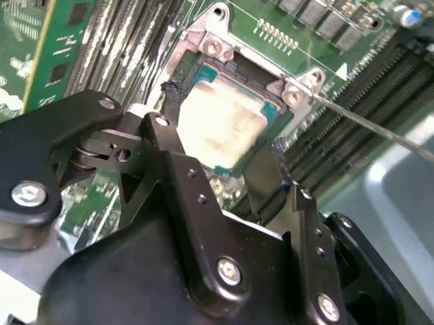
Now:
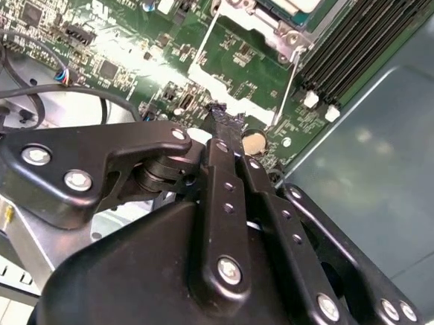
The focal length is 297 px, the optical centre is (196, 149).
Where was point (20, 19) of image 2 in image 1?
out of view
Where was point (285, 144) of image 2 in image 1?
hidden
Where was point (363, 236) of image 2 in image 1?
out of view
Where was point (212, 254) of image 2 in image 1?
on the gripper
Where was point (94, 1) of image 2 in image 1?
hidden
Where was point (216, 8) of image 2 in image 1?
hidden
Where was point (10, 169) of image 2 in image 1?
out of view
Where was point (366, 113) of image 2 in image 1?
hidden
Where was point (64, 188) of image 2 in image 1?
on the gripper
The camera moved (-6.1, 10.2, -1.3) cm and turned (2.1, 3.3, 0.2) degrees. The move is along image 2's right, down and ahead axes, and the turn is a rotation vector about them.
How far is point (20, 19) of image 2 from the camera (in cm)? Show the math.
In image 1: out of view, so can't triangulate
Estimated depth ≈ 19.4 cm
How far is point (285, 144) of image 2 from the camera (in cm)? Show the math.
In image 1: hidden, so can't triangulate
Estimated depth ≈ 23.9 cm
